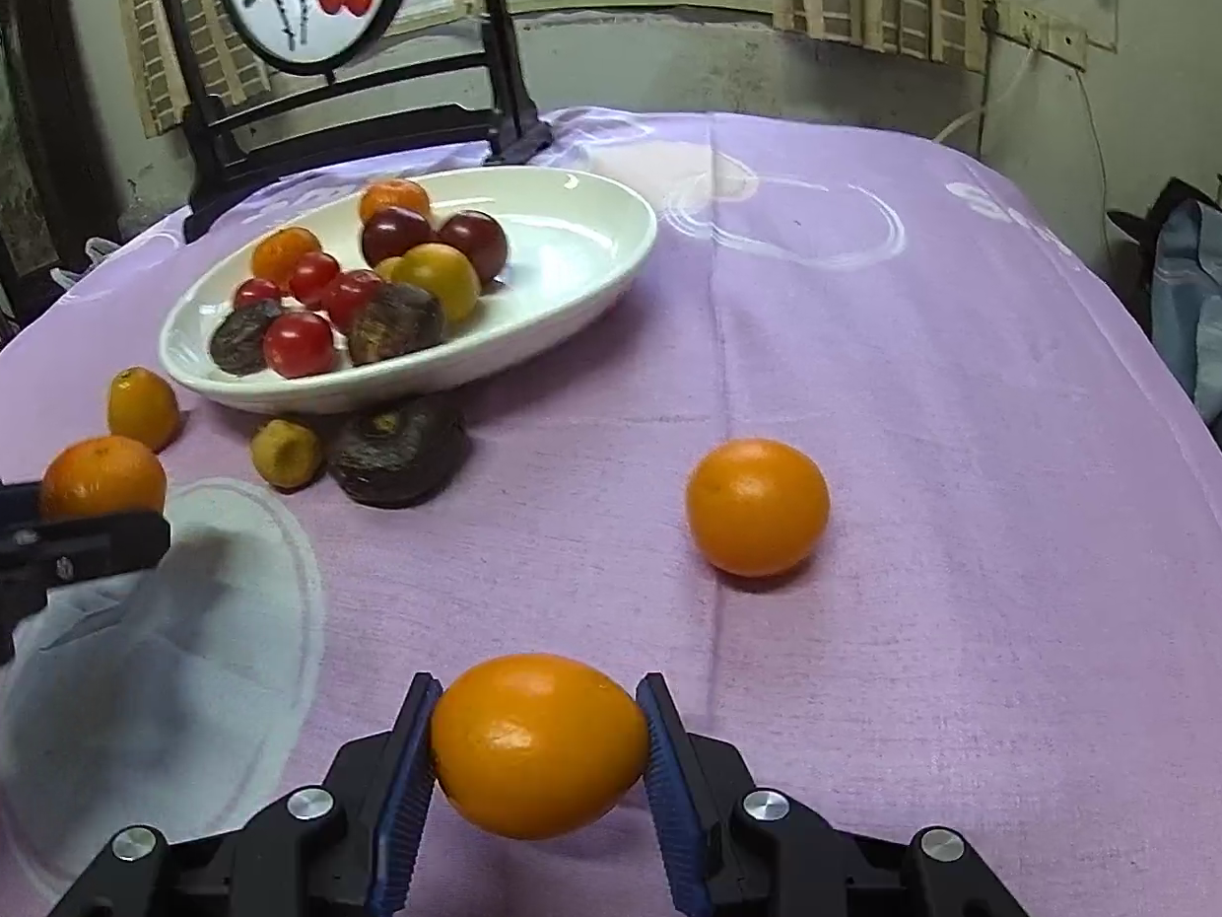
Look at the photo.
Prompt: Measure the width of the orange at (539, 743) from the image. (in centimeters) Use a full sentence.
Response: A gripper closing on the orange at (539, 743) needs an opening of about 3.7 centimeters.

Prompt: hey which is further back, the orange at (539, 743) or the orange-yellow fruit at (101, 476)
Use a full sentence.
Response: Depth comparison of the orange at (539, 743) and the orange-yellow fruit at (101, 476): the farther is the orange-yellow fruit.

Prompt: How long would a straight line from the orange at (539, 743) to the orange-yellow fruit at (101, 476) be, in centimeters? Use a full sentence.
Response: The estimated distance from the orange-yellow fruit at (101, 476) to the orange at (539, 743) is 14.4 centimeters.

